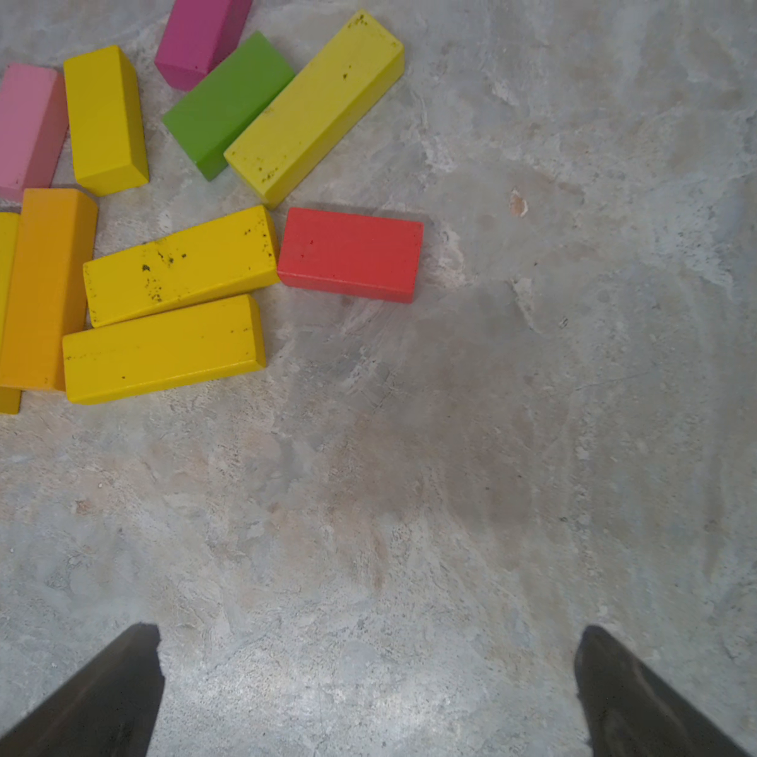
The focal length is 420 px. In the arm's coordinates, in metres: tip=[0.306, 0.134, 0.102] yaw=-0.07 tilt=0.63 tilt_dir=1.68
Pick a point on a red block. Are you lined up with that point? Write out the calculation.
Red block: pixel (351, 254)
Spot straight below the gripper: (391, 561)
Error right in the image ≈ -0.017 m
Error up in the image ≈ 0.122 m
Image right, in the arm's axes = (cos(yaw), sin(yaw)) = (cos(-0.07), sin(-0.07)) = (0.998, -0.070)
Image up, in the arm's axes = (-sin(yaw), cos(yaw)) = (0.070, 0.998)
Move = error right · image right + error up · image up = -0.017 · (0.998, -0.070) + 0.122 · (0.070, 0.998) = (-0.008, 0.123) m
Target = tip + move = (0.306, 0.134) + (-0.008, 0.123) = (0.298, 0.257) m
Length of the move = √((-0.008)² + 0.123²) = 0.123 m
Lined up (within 0.02 m)? 0.123 ≥ 0.02, so no
